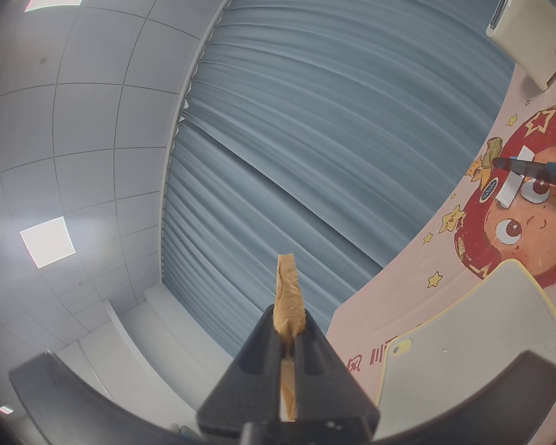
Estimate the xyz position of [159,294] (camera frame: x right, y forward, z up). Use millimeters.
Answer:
(-2389, 2973, -1434)

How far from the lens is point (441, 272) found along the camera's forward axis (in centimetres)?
24.0

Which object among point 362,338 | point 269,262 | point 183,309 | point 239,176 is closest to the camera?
point 362,338

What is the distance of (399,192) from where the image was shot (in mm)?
819

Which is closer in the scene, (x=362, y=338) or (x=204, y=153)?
(x=362, y=338)

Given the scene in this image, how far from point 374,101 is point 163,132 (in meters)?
1.996

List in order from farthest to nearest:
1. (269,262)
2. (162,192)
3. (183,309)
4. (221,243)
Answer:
1. (183,309)
2. (162,192)
3. (221,243)
4. (269,262)

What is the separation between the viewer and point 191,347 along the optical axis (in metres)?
2.513

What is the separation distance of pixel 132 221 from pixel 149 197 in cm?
39.4

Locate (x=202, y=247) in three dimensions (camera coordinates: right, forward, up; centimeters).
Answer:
(-85.8, 190.4, -29.2)

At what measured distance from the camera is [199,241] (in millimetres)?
1898

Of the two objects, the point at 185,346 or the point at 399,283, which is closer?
the point at 399,283

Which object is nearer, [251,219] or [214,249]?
[251,219]

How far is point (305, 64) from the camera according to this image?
33.10 inches

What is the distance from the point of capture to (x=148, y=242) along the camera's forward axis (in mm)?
2368

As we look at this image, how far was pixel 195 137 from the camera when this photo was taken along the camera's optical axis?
1490 mm

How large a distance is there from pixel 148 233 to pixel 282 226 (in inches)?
87.74

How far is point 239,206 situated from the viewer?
143.0 cm

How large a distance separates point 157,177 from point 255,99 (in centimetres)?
158.7

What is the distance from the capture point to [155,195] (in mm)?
2009

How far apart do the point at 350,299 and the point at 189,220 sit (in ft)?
6.179

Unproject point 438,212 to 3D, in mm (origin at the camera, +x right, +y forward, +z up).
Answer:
(449, 370, 26)

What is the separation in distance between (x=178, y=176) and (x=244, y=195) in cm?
102.3
